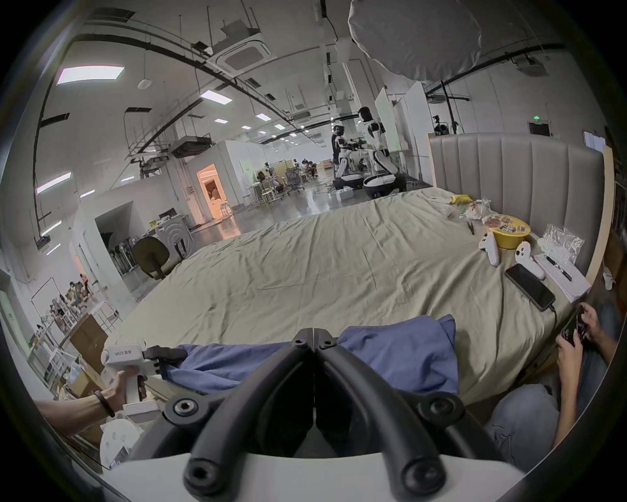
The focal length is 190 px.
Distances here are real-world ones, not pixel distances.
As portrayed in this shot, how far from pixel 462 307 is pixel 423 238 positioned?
0.329m

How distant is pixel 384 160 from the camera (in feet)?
8.754

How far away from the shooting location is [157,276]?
1517 millimetres

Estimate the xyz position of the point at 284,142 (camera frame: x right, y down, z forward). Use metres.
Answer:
(-1.175, -4.430, 6.653)

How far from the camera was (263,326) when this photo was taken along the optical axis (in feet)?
1.435

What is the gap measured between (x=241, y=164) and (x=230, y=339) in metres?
7.812

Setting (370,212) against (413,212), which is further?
(370,212)

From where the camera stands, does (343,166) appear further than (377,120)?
Yes

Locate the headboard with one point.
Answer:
(515, 170)

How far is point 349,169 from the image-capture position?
13.229ft

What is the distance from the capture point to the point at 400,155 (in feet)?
11.699

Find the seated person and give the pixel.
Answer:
(543, 406)

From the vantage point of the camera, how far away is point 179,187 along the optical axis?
6109 mm

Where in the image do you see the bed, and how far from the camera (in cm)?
[339,272], 56.2 cm

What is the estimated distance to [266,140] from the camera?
6782 millimetres

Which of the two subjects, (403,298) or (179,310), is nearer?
(403,298)

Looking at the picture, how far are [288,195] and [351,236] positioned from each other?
595.3cm

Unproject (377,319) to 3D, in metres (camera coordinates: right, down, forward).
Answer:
(0.136, 0.147, 0.367)

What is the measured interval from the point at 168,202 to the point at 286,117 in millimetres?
6194

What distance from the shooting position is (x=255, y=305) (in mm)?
525

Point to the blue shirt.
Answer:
(399, 352)
